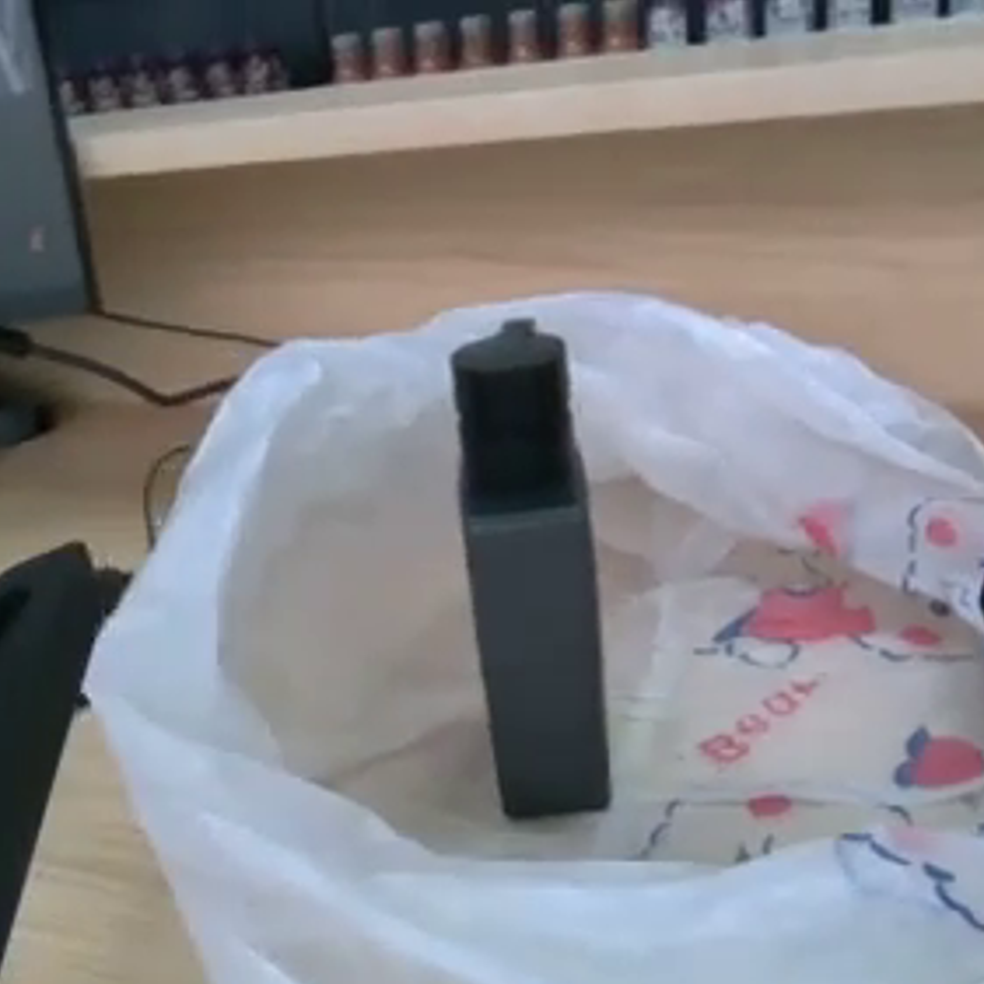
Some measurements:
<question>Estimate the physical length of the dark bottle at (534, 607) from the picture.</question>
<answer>I make the dark bottle at (534, 607) about 14.4 centimetres.</answer>
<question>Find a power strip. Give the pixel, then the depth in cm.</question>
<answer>I'd need a view that shows the power strip, and this one doesn't.</answer>
